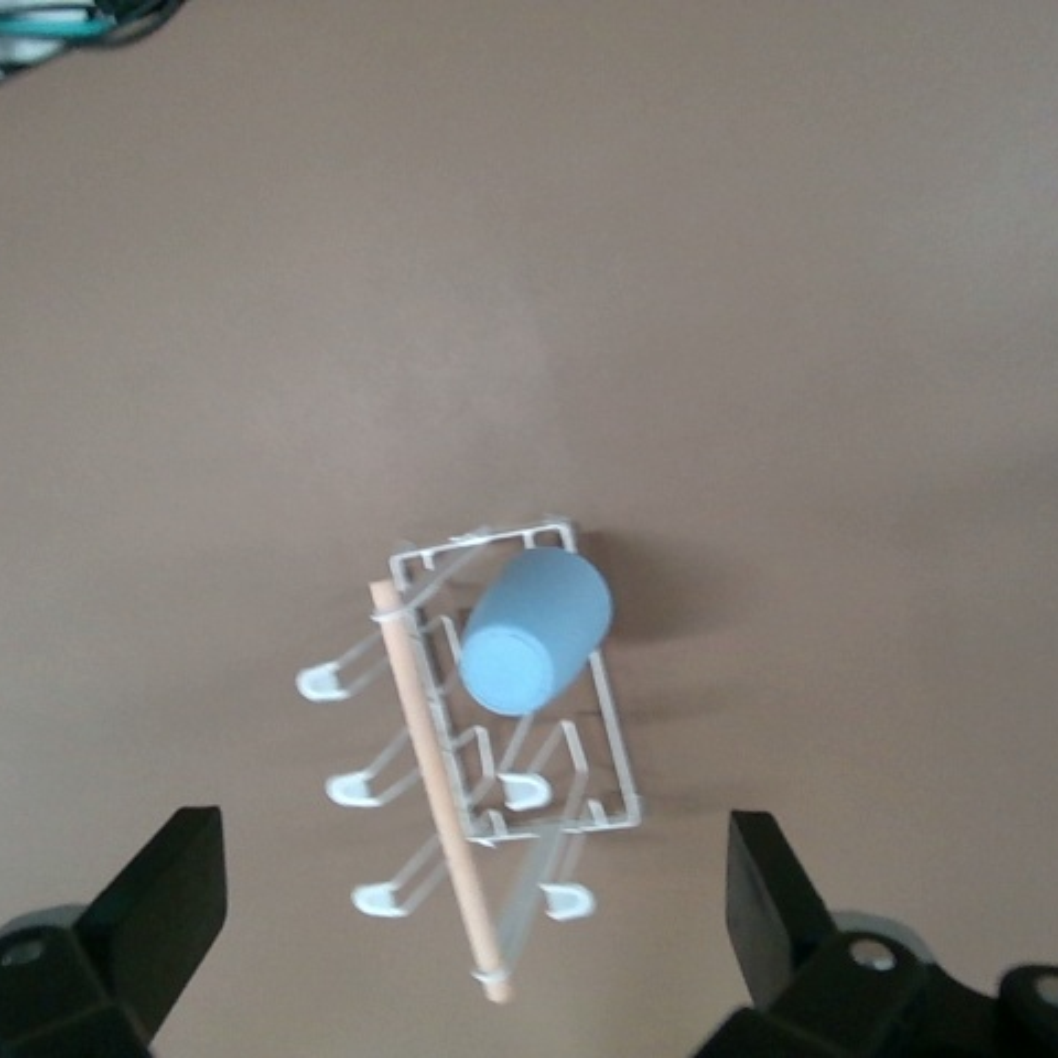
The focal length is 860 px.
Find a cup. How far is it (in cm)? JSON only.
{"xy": [536, 627], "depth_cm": 45.0}
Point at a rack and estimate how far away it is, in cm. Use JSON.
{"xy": [605, 761], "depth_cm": 62.0}
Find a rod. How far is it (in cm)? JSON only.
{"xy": [439, 774], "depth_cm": 45.9}
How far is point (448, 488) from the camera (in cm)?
60.5
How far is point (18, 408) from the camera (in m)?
0.676
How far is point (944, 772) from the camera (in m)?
0.565
